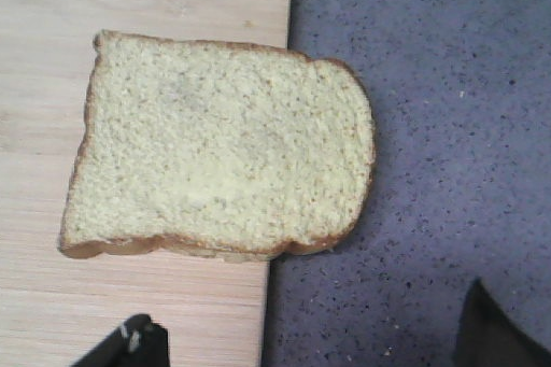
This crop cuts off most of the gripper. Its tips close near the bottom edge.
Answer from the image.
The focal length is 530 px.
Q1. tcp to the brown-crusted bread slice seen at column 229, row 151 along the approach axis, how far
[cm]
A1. In the gripper's forward direction, the gap from the tips to the brown-crusted bread slice seen at column 229, row 151 measures 15 cm.

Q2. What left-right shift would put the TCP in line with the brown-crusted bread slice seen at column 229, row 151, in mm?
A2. The arm's lateral step to align the jaws with the brown-crusted bread slice seen at column 229, row 151 is 38 mm to the left.

